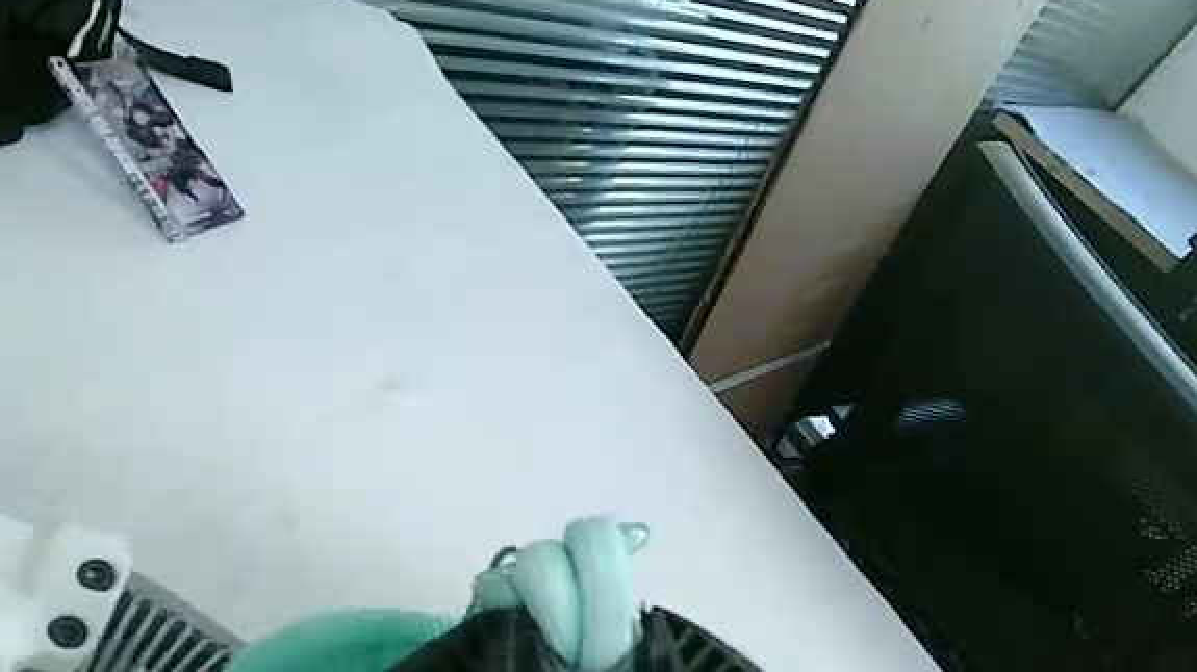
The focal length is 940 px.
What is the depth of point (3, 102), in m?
0.44
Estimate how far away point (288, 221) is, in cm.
52.6
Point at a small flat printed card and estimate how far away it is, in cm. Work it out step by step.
Location: (153, 127)
Edges: (94, 62), (206, 230)
Size in the image = sqrt((206 - 94)^2 + (230 - 62)^2) = 202 px
Physical size: about 9.9 cm
Depth = focal length * physical size / size in the image = 940 * 9.9 / 202 = 46.1 cm
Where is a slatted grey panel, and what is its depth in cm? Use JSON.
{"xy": [621, 75], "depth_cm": 101.0}
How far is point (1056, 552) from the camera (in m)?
0.60
